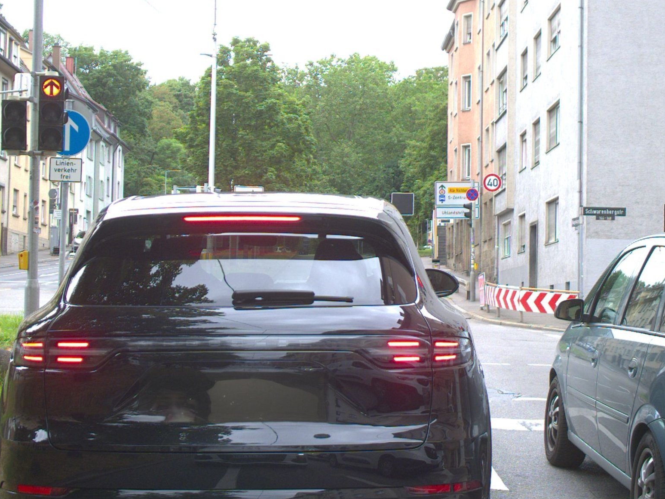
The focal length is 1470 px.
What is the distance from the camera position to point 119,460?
5171 millimetres

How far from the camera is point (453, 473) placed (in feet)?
17.2

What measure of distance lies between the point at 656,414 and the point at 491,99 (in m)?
52.6

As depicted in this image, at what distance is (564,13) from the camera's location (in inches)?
1636

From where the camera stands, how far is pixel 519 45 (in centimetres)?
5076

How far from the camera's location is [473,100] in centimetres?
6496

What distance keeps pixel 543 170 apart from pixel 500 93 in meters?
8.79

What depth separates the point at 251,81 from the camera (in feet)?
202

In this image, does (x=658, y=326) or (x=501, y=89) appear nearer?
(x=658, y=326)

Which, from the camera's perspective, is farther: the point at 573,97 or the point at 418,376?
the point at 573,97

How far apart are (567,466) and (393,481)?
4.47 metres

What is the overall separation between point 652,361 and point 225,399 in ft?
9.92

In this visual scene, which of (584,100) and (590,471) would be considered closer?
(590,471)

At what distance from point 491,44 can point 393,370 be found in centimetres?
5526

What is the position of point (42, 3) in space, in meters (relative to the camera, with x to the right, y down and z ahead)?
(-3.12, -2.63, 15.80)

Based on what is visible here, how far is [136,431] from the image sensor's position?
5095mm

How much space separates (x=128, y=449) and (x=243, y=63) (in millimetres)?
58390

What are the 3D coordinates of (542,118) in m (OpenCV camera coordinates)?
(6.47, -3.99, 45.54)

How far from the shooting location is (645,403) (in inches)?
302

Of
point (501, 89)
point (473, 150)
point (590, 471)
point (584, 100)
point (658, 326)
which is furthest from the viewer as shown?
point (473, 150)

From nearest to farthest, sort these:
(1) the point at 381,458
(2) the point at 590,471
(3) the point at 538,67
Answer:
(1) the point at 381,458 < (2) the point at 590,471 < (3) the point at 538,67

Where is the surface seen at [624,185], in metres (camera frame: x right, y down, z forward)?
(7.22, -1.57, 36.52)

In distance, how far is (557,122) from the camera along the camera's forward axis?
142 ft
